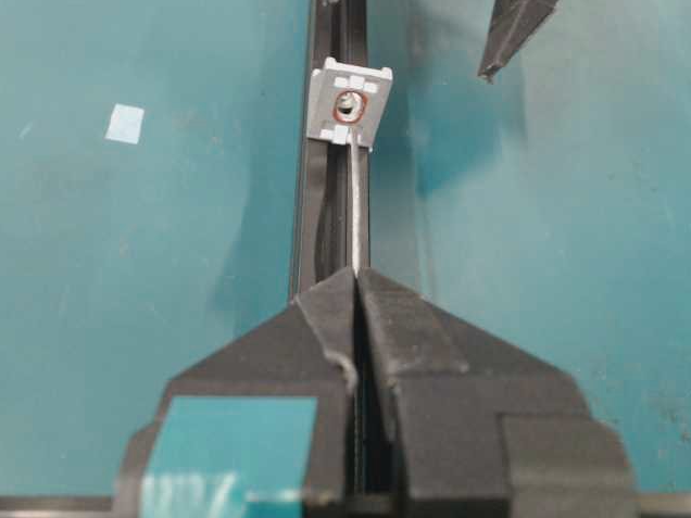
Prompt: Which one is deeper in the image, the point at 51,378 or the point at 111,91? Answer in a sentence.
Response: Of the two, the point at 111,91 and the point at 51,378, the farther is the point at 111,91.

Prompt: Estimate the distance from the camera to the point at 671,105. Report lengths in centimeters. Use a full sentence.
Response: The distance between the camera and the point at 671,105 comes out to 32.8 cm.

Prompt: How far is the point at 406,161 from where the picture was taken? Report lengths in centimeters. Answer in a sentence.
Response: By my estimate, the point at 406,161 is 27.1 cm from the camera.

